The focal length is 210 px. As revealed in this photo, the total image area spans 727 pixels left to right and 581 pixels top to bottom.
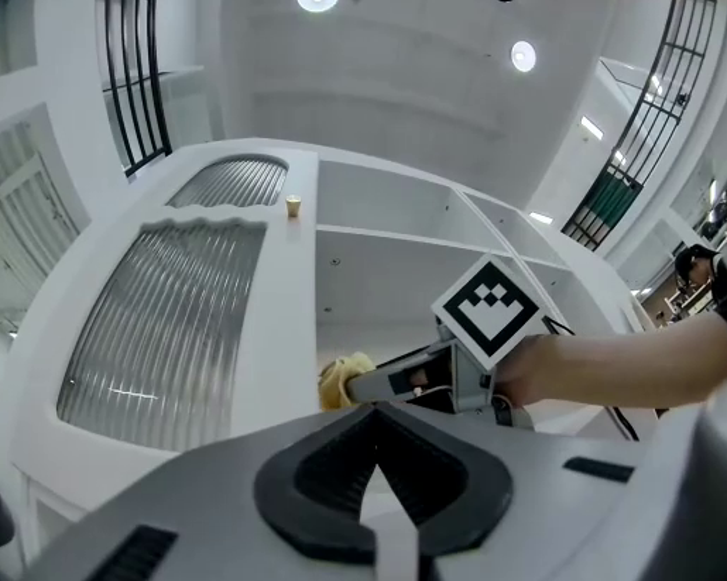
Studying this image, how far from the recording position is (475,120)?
99.93 inches

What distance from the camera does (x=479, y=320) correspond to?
0.139 metres

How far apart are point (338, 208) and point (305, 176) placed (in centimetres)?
21.9

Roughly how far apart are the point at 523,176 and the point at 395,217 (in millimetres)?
4365

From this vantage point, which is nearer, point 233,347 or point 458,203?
point 233,347

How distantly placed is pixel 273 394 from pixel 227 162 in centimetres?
46.7

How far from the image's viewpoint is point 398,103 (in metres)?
2.476

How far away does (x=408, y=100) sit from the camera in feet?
7.986

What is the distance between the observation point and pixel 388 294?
40.9 centimetres

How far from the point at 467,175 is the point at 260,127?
137.09 inches

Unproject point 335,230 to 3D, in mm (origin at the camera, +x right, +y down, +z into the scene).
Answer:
(-39, -83, 286)

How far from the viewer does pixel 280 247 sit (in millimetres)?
220

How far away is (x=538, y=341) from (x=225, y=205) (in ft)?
1.255

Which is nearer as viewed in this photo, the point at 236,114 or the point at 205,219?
the point at 205,219

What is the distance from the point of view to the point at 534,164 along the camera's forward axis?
9.772ft

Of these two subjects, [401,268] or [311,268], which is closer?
[311,268]

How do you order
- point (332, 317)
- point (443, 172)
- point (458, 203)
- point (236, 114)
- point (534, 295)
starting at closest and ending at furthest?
point (534, 295) → point (332, 317) → point (458, 203) → point (236, 114) → point (443, 172)

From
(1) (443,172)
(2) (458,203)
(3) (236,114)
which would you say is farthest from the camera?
(1) (443,172)

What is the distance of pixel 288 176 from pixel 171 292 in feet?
0.897

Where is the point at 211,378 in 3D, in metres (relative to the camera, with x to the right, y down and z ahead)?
(-0.110, 0.063, 0.128)

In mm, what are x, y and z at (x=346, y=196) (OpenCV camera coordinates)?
(-47, -257, 553)

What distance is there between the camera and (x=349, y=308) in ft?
1.395

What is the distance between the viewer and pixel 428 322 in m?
0.524
